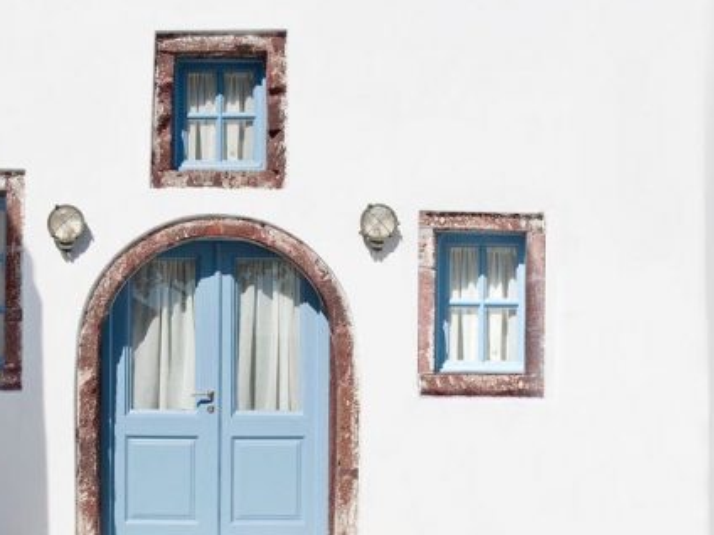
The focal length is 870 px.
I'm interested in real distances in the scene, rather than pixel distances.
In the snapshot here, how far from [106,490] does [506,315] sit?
108 inches

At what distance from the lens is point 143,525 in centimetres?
530

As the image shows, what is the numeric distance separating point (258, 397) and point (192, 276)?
0.88 m

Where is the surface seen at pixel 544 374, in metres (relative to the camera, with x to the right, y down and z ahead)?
(1.12, 0.65, 5.48)

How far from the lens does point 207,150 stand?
5.44m

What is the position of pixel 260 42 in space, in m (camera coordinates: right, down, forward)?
(-0.59, -1.37, 5.29)

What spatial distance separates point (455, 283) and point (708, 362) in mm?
1548

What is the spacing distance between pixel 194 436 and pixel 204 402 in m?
0.22

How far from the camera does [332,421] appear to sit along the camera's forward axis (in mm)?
5462

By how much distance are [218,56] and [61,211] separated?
1.37 meters

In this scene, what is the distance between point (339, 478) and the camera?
527cm

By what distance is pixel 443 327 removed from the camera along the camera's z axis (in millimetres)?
5574

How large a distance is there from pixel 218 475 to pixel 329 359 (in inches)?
40.1

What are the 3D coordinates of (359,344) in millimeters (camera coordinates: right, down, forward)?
(10, 463, 5291)

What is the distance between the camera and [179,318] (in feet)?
17.9

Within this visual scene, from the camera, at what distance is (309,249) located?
17.3ft

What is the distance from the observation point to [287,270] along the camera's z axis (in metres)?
5.55

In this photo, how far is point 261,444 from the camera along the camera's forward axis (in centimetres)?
546
